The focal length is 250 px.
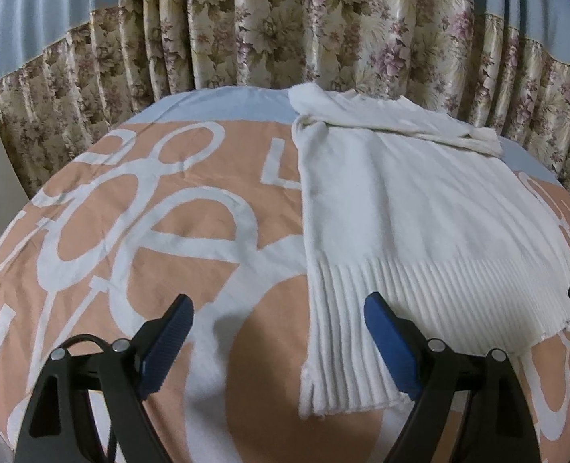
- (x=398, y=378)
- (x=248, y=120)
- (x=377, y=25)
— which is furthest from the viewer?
(x=377, y=25)

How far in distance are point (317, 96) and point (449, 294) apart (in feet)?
1.185

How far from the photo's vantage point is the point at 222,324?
0.127 meters

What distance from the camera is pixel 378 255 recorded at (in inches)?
6.14

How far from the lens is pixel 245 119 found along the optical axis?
35.4 cm

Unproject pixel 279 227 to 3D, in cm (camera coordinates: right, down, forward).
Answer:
(-0.4, -0.3, 18.3)

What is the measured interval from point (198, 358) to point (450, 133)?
19.62 inches

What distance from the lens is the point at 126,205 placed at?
0.199 meters

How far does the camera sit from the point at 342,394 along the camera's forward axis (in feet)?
0.312

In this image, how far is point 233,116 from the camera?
364 millimetres

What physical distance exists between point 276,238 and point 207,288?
0.061 meters

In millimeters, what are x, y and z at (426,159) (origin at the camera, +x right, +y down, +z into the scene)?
(183, -92, 271)

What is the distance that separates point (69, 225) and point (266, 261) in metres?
0.203

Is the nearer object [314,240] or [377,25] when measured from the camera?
[314,240]

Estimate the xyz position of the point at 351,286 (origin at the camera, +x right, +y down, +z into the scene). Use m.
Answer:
(0.039, 0.032, 0.140)

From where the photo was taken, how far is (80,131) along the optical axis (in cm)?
86.0

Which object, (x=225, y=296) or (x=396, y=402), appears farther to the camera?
(x=225, y=296)

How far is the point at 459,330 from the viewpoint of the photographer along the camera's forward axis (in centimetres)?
11.5

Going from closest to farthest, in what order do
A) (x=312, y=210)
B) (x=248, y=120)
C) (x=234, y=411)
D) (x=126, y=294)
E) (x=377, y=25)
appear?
(x=234, y=411)
(x=126, y=294)
(x=312, y=210)
(x=248, y=120)
(x=377, y=25)

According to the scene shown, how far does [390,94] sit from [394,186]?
1.801 ft

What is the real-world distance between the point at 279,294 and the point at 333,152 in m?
0.185

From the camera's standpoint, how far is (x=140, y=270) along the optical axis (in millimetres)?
147

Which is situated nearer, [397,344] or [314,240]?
[397,344]
